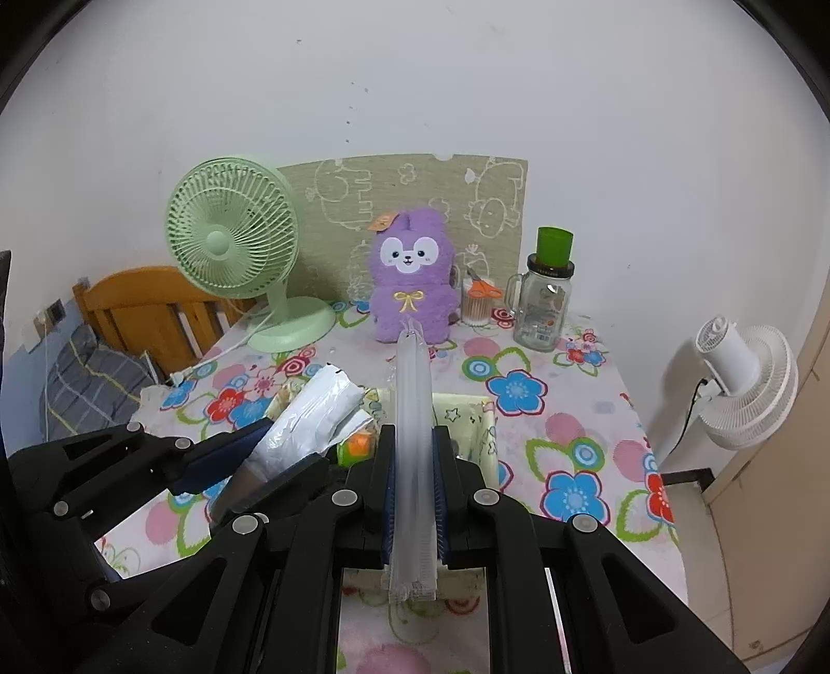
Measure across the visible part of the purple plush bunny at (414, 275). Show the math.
Real span ≈ 11.9 cm
Edges: (373, 277), (449, 275)
Apparent span = √((449 - 373)² + (277 - 275)²) = 76 px
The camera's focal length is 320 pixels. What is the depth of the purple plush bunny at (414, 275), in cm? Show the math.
Distance = focal length · real span / apparent span = 320 · 11.9 / 76 = 50.1 cm
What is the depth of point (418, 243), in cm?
47.3
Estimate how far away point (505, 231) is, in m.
0.51
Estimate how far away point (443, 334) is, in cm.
49.5
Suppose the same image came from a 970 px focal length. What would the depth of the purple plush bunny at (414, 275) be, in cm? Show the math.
Distance = focal length · real span / apparent span = 970 · 11.9 / 76 = 151.9 cm
